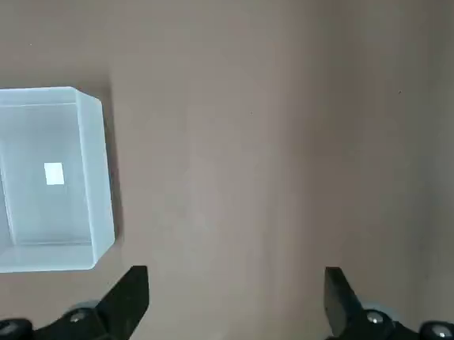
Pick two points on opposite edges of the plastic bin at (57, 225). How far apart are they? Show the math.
Actual size ≈ 32.7 cm
Opposite edges: (57, 88), (57, 270)
Size in pixels = 270 - 88 = 182 px
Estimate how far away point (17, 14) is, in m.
0.59
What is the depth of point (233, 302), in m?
0.67
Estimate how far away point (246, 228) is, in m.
0.64
